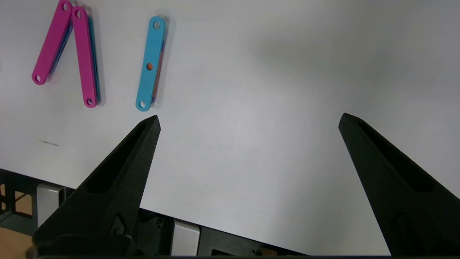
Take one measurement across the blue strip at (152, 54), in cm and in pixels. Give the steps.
Real span: about 11.8 cm
Endpoints: (143, 111), (159, 17)
Span in pixels = sqrt((159 - 143)^2 + (111 - 17)^2) = 95 px
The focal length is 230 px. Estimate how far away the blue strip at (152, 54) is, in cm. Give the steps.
Distance from the camera = focal length * real span / span in pixels = 230 * 11.8 / 95 = 28.6 cm
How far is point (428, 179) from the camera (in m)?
0.080
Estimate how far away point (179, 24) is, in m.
0.286
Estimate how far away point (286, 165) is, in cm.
30.8
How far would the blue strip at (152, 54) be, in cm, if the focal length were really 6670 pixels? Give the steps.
Distance from the camera = focal length * real span / span in pixels = 6670 * 11.8 / 95 = 828.5 cm
